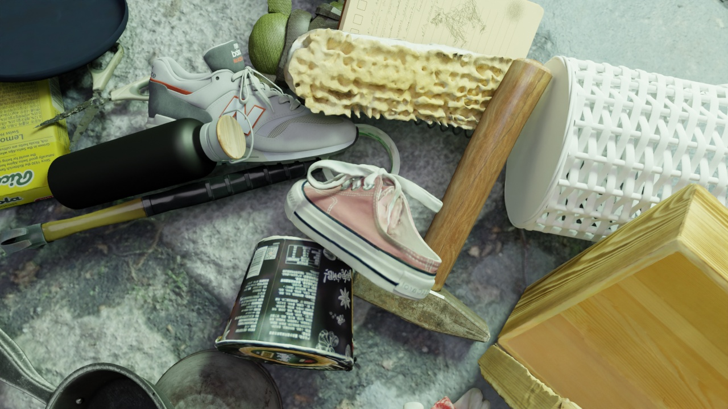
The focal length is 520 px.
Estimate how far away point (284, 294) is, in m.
0.470
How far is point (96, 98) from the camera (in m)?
0.602
